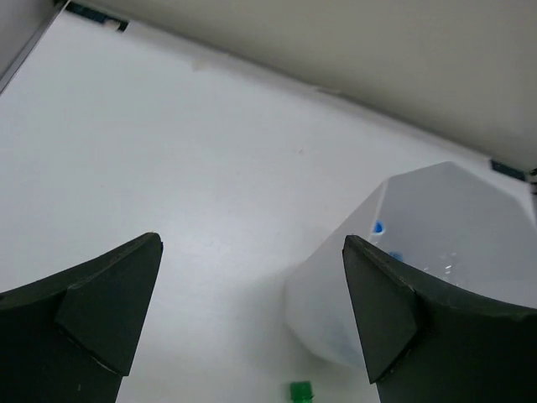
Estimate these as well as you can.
The left/right gap between the gripper fingers and the bin at (436, 252) measures 22 cm to the right.
The forward distance from the fingertips along the tool axis to the bin at (436, 252) is 13 cm.
